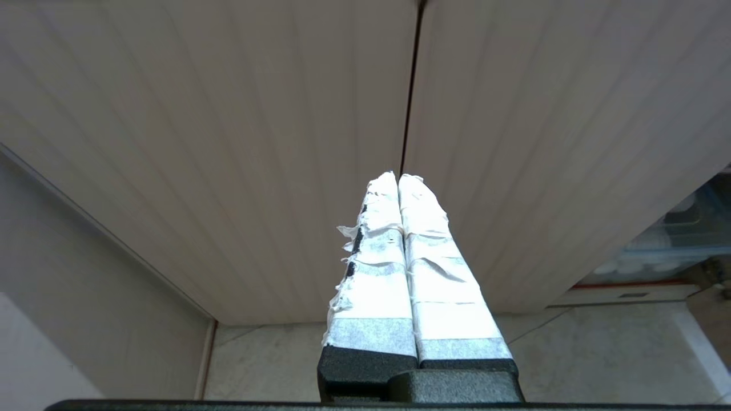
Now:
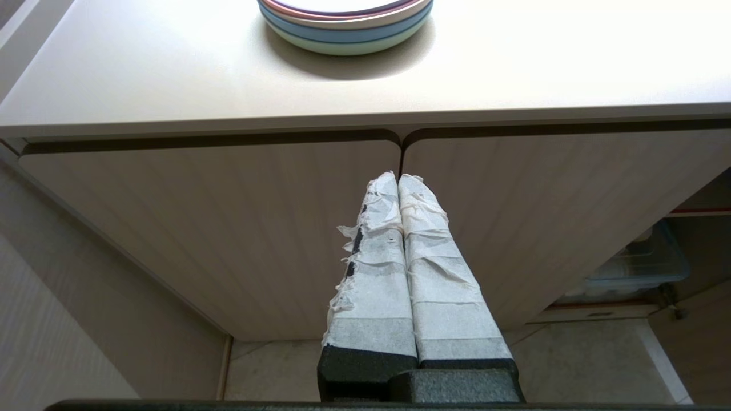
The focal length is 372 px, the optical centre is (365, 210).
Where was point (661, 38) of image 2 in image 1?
out of view
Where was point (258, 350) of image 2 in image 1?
[246, 335]
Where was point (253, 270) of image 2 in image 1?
[226, 222]
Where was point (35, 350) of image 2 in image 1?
out of view
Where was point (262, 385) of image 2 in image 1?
[250, 375]
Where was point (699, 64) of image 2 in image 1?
out of view
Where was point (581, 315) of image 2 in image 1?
[610, 297]
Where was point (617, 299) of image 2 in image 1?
[651, 278]
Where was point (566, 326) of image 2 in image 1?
[592, 311]
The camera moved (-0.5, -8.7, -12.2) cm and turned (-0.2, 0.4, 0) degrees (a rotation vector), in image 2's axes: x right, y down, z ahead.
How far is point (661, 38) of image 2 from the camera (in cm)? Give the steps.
Match in image 1: out of view, so can't triangulate
Depth by eye ~ 42.1 cm
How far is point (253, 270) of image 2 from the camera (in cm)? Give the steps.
Match in image 1: (226, 222)
Lens distortion: small
Corrected for the turn = (226, 222) rotated by (0.2, -0.4, 0) degrees = (223, 221)
Shift in y = 221 - 270 = -49 px
Pixels from centre = 221 - 210 = 11 px
Depth = (focal length * move down - pixels from centre * move ahead) / shift = (372 * (-8.7) - 11 * (-12.2)) / (-49) = (-3236.4 - (-134.2)) / (-49) = -3102.2 / (-49) = 63.3 cm
